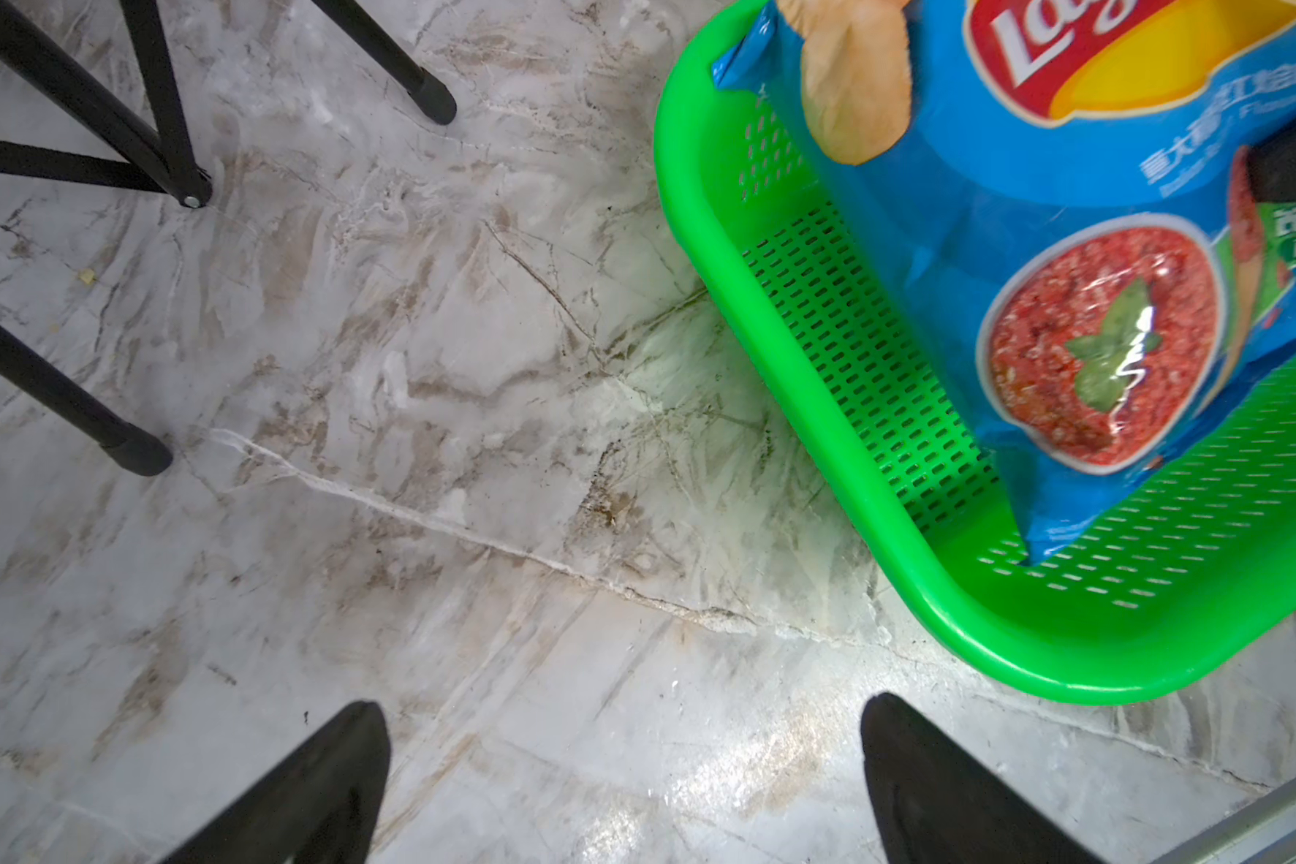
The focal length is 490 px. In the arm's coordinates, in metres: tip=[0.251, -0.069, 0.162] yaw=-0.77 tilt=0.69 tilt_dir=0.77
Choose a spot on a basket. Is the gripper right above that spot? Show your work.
Basket: at (1101, 628)
Going straight down, the gripper lands at: (618, 618)
Offset right in the image ≈ 0.151 m
Offset up in the image ≈ 0.006 m, ignoring height (the point only appears below the landing spot because of the viewpoint)
Image right, in the arm's axes = (cos(yaw), sin(yaw)) = (cos(-0.77), sin(-0.77)) = (0.718, -0.696)
Image up, in the arm's axes = (-sin(yaw), cos(yaw)) = (0.696, 0.718)
Move = offset right × image right + offset up × image up = 0.151 × (0.718, -0.696) + 0.006 × (0.696, 0.718) = (0.113, -0.101) m
New position = tip + move = (0.251, -0.069) + (0.113, -0.101) = (0.364, -0.170) m
Distance to move = √(0.113² + (-0.101)²) = 0.152 m
Lined up (within 0.02 m)? 0.152 ≥ 0.02, so no
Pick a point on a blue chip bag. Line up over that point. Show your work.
Blue chip bag: at (1077, 177)
Going straight down, the gripper lands at: (618, 618)
Offset right in the image ≈ 0.128 m
Offset up in the image ≈ 0.124 m
Image right, in the arm's axes = (cos(yaw), sin(yaw)) = (cos(-0.77), sin(-0.77)) = (0.718, -0.696)
Image up, in the arm's axes = (-sin(yaw), cos(yaw)) = (0.696, 0.718)
Move = offset right × image right + offset up × image up = 0.128 × (0.718, -0.696) + 0.124 × (0.696, 0.718) = (0.178, 0.000) m
New position = tip + move = (0.251, -0.069) + (0.178, 0.000) = (0.429, -0.069) m
Distance to move = √(0.178² + 0.000²) = 0.178 m
Lined up to begin with (within 0.02 m)? 0.178 ≥ 0.02, so no
